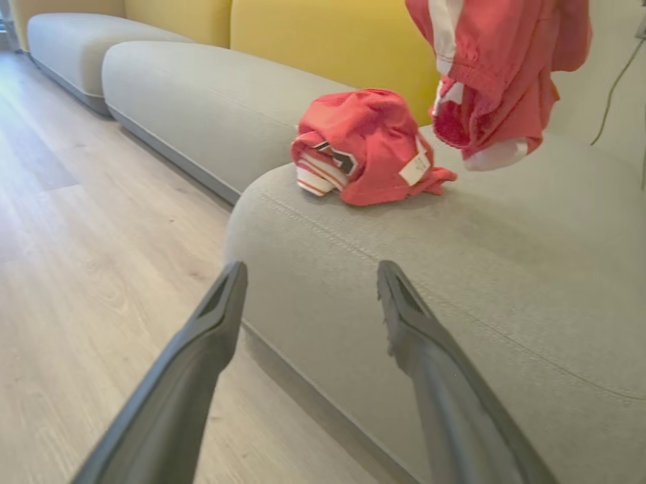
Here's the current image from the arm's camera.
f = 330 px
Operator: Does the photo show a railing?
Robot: no
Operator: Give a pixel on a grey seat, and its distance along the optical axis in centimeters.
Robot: (497, 269), 33.7 cm
